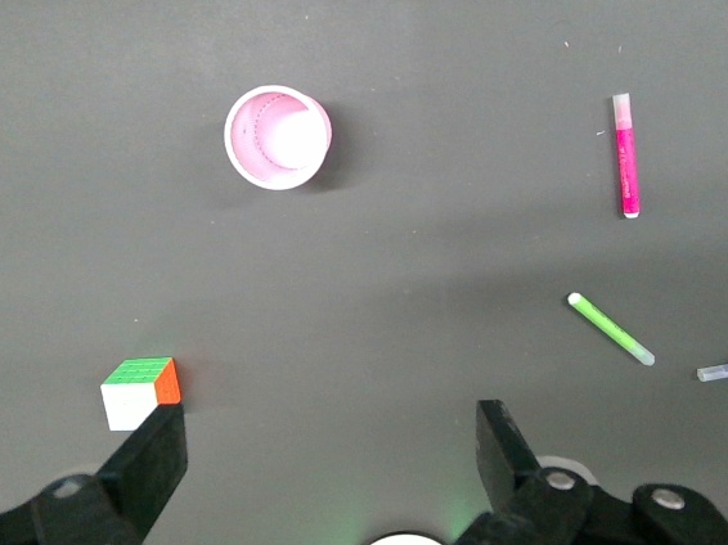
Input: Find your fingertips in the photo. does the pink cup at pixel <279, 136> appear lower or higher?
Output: The pink cup at pixel <279, 136> is higher in the photo.
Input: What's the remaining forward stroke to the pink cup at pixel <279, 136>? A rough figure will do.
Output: Approx. 37 cm.
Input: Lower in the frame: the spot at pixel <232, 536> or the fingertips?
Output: In the frame, the spot at pixel <232, 536> appears lower than the fingertips.
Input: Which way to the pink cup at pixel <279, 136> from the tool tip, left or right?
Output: Left, as far as I can tell.
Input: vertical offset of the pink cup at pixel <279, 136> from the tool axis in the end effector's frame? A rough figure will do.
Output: Shift 14 cm up.
